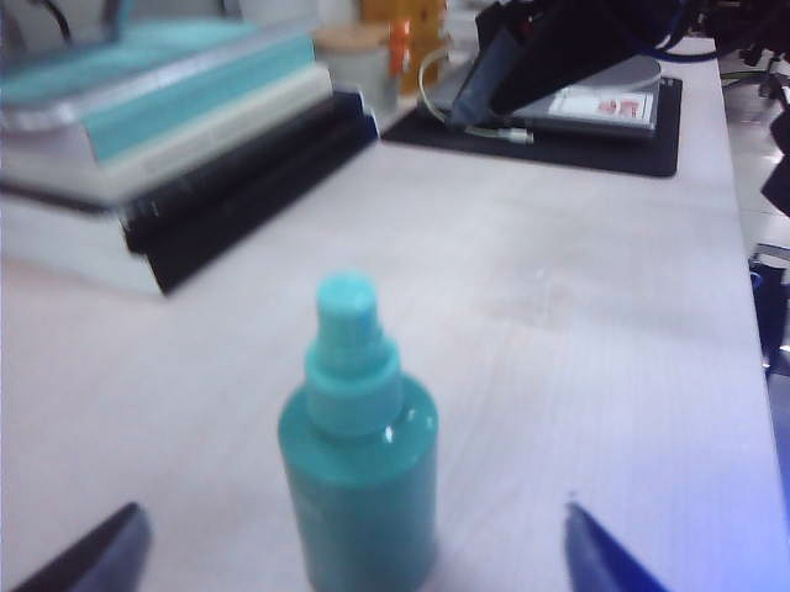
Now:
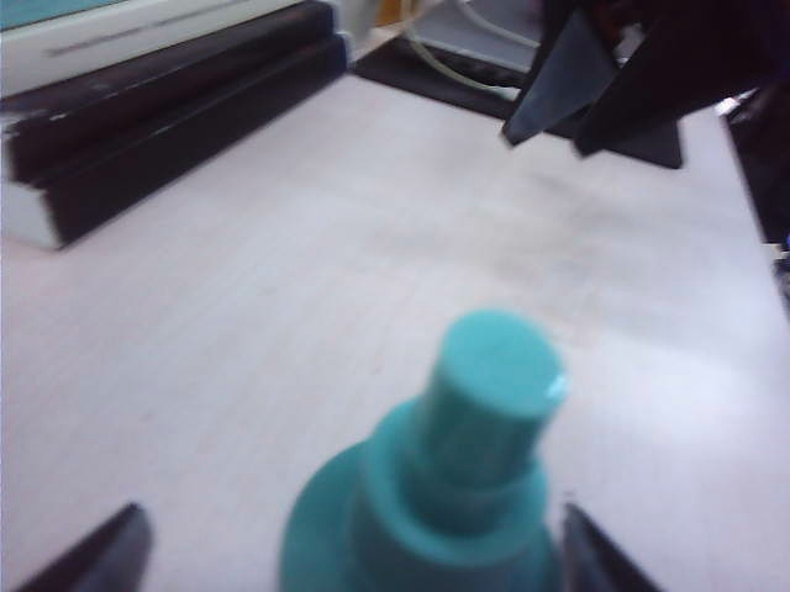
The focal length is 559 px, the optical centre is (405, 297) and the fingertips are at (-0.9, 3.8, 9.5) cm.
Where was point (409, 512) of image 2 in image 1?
[320, 372]
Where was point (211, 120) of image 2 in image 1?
[267, 195]
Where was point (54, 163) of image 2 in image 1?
[155, 241]
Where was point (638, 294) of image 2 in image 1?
[608, 284]
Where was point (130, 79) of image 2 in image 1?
[205, 178]
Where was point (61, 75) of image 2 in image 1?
[158, 184]
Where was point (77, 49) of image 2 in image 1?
[167, 165]
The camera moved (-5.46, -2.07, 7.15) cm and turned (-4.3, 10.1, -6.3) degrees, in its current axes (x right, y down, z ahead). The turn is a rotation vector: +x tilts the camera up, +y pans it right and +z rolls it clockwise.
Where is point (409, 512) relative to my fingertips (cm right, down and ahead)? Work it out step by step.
Same point in image 1: (320, 372)
Lens distortion: small
Corrected for the turn = (320, 372) rotated by (4.3, -10.1, 6.3) degrees = (211, 316)
Shift in x = 211 - 409 = -198 px
Pixels from centre = 211 - 405 = -194 px
Depth = (focal length * move right - pixels from centre * move ahead) / shift = (559 * (-5.46) - (-194) * 7.15) / (-198) = (-3052.14 - (-1387.1)) / (-198) = -1665.04 / (-198) = 8.4 cm
Right of the camera = (x - centre x) * depth / focal length = (409 - 405) * 8.4 / 559 = 0.1 cm
Down from the camera = (y - centre y) * depth / focal length = (512 - 297) * 8.4 / 559 = 3.2 cm
From the fingertips = (right, down, depth) - fingertips = (0.1, 3.2, 8.4) - (-0.9, 3.8, 9.5) = (1.0, -0.6, -1.1) cm
Between the fingers? maybe
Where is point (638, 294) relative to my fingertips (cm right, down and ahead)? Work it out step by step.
Same point in image 1: (608, 284)
Lens distortion: small
Corrected for the turn = (608, 284) rotated by (4.3, -10.1, 6.3) degrees = (505, 260)
Shift in x = 505 - 638 = -133 px
Pixels from centre = 505 - 405 = 100 px
Depth = (focal length * move right - pixels from centre * move ahead) / shift = (559 * (-5.46) - 100 * 7.15) / (-133) = (-3052.14 - 715) / (-133) = -3767.14 / (-133) = 28.3 cm
Right of the camera = (x - centre x) * depth / focal length = (638 - 405) * 28.3 / 559 = 11.8 cm
Down from the camera = (y - centre y) * depth / focal length = (294 - 297) * 28.3 / 559 = -0.2 cm
From the fingertips = (right, down, depth) - fingertips = (11.8, -0.2, 28.3) - (-0.9, 3.8, 9.5) = (12.7, -4.0, 18.8) cm
Between the fingers? no
